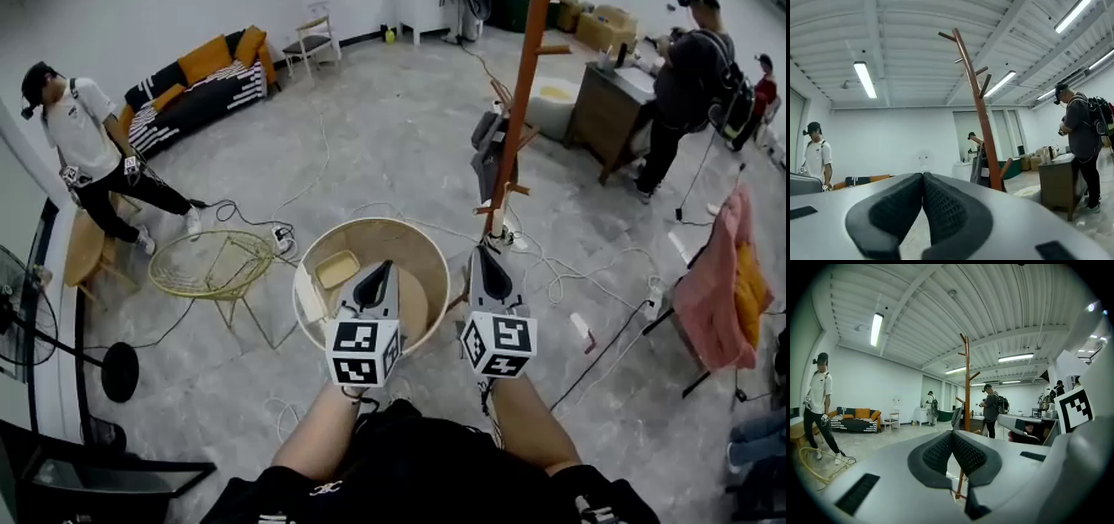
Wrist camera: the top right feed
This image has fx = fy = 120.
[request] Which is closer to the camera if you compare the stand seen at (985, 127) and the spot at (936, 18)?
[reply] The stand seen at (985, 127) is nearer the lens.
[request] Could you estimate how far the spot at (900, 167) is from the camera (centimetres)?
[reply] Somewhere near 397.8 cm.
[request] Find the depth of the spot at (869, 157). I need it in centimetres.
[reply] 359.6 cm or so.
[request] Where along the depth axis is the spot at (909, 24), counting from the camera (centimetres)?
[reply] That's 153.3 cm.
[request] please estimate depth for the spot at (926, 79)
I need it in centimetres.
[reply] The depth is 328.9 cm.
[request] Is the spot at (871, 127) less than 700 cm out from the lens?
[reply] yes
